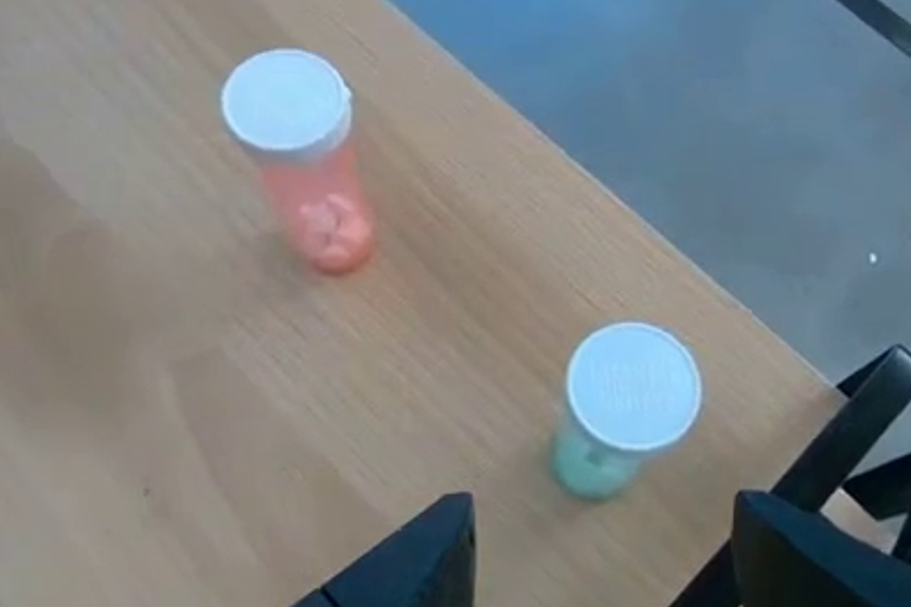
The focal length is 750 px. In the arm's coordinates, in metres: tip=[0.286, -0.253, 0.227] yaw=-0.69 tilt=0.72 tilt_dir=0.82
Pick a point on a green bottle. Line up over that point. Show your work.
Green bottle: pixel (626, 405)
Where the gripper would land: (567, 589)
Gap right in the image ≈ 0.006 m
Gap up in the image ≈ 0.027 m
Image right, in the arm's axes = (cos(yaw), sin(yaw)) = (cos(-0.69), sin(-0.69)) = (0.771, -0.637)
Image up, in the arm's axes = (-sin(yaw), cos(yaw)) = (0.637, 0.771)
Move = gap right * image right + gap up * image up = 0.006 * (0.771, -0.637) + 0.027 * (0.637, 0.771) = (0.022, 0.017) m
Target = tip + move = (0.286, -0.253) + (0.022, 0.017) = (0.308, -0.236) m
Distance to move = sqrt(0.022^2 + 0.017^2) = 0.028 m
Lined up already (within 0.02 m)? 0.028 >= 0.02, so no
